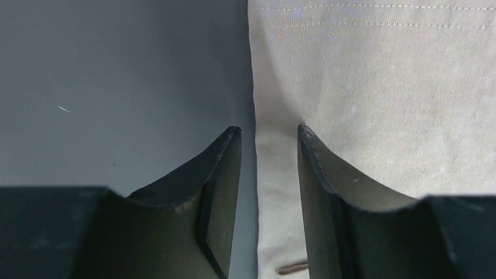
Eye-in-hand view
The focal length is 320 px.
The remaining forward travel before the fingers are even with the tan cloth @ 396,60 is 14 millimetres.
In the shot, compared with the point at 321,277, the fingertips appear higher.
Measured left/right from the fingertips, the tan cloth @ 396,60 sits 53 millimetres to the right.
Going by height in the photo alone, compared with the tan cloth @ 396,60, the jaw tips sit lower.
